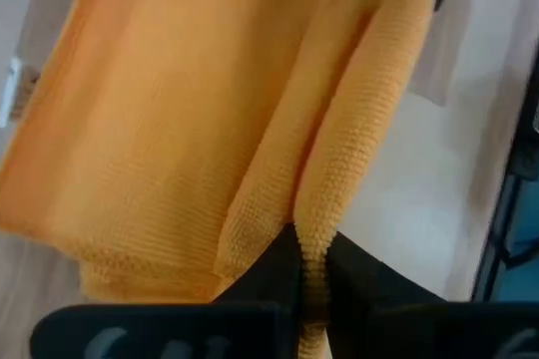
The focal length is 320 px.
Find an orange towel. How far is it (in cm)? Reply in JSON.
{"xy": [214, 104], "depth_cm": 12.7}
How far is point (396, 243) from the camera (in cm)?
15.6
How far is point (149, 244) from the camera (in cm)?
11.3
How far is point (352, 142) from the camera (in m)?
0.093
